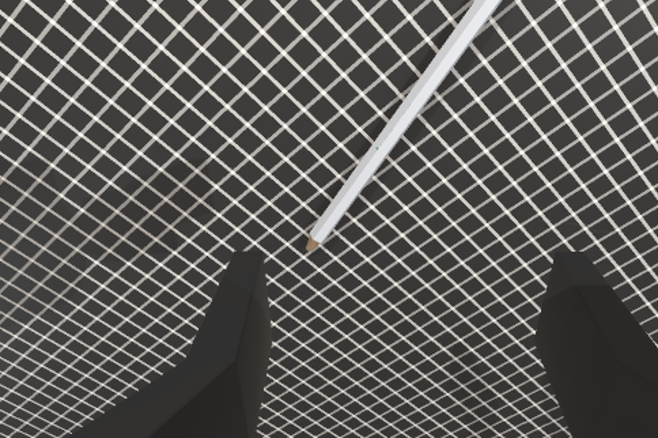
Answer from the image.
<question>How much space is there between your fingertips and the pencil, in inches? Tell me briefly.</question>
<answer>Around 4.0 inches to the pencil.</answer>
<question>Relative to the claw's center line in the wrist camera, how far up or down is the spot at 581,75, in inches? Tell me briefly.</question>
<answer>About 0.3 inches up.</answer>
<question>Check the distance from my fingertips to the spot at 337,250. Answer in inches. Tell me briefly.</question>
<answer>5.1 inches away.</answer>
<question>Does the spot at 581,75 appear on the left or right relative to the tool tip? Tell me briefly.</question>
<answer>Easy: right.</answer>
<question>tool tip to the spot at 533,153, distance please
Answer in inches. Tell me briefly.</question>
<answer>The spot at 533,153 is 4.9 inches away.</answer>
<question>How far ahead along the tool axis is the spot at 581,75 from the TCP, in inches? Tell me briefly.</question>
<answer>It's 4.2 inches.</answer>
